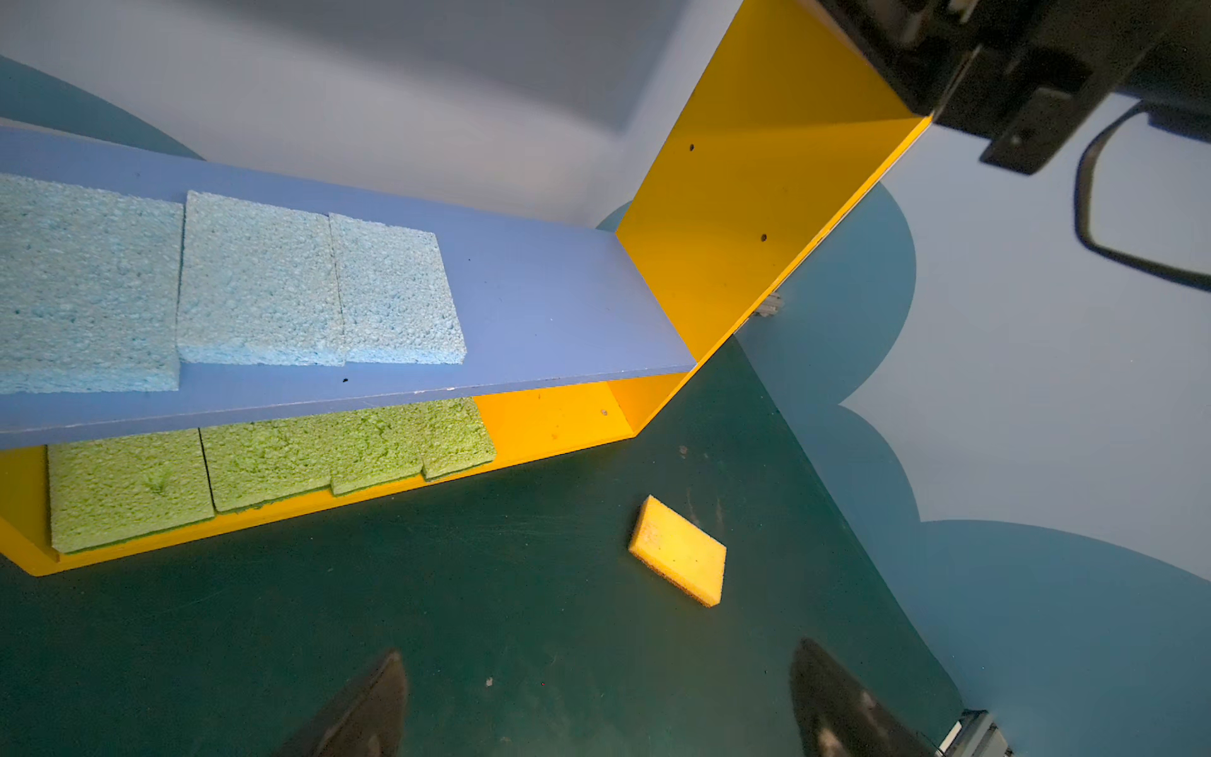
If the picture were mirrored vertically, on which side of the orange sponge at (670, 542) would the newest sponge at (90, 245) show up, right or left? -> Left
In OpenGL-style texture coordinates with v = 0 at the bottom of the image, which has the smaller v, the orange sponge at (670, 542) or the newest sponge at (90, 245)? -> The orange sponge
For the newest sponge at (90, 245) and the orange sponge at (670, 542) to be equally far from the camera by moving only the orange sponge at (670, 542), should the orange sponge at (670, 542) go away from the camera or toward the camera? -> Toward the camera
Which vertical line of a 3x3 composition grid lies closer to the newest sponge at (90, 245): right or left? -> Left
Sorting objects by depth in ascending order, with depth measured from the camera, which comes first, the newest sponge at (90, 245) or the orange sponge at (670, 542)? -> The newest sponge
